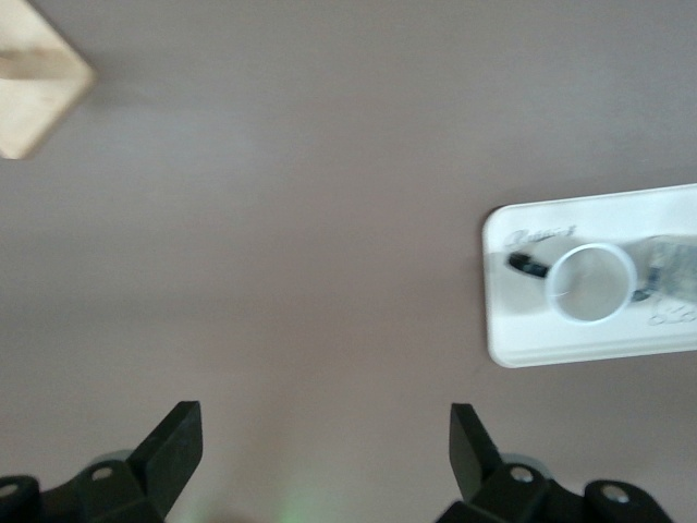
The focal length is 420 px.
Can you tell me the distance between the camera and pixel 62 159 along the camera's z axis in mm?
540

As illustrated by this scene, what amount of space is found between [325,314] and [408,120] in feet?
0.892

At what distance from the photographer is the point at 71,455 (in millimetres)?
637

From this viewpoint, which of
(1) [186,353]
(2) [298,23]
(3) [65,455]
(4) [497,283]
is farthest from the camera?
(3) [65,455]

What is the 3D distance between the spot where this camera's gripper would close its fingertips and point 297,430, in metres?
0.489

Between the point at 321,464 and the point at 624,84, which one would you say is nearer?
the point at 624,84

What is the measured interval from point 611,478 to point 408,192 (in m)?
0.518

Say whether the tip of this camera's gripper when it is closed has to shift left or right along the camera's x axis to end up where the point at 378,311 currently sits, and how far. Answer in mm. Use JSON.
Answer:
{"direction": "right", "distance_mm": 46}

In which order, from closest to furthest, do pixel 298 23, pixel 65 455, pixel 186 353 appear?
pixel 298 23 → pixel 186 353 → pixel 65 455

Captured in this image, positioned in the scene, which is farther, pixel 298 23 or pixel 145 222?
pixel 145 222

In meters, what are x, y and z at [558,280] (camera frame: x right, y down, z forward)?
(0.269, 0.019, 0.548)

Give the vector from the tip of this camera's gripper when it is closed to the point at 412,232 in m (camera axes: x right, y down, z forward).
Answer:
(0.088, -0.106, 0.382)

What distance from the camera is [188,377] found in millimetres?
601

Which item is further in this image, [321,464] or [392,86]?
[321,464]

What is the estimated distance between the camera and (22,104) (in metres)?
0.519

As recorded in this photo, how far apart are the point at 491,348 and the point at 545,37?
0.388m

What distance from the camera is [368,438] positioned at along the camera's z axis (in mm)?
614

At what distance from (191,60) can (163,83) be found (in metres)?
0.044

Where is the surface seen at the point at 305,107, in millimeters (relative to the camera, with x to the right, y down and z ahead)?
(-57, -195, 517)

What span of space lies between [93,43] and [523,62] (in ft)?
1.702

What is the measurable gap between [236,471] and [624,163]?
0.681 m

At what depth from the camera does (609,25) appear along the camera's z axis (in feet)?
1.593

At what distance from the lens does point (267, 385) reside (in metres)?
0.600

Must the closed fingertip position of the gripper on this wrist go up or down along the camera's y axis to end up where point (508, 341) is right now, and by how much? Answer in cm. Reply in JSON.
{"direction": "down", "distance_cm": 4.0}

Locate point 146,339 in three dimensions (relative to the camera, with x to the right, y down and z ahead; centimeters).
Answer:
(-28.9, 10.3, 59.1)

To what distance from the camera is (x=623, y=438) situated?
0.601 metres

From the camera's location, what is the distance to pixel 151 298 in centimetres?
57.7
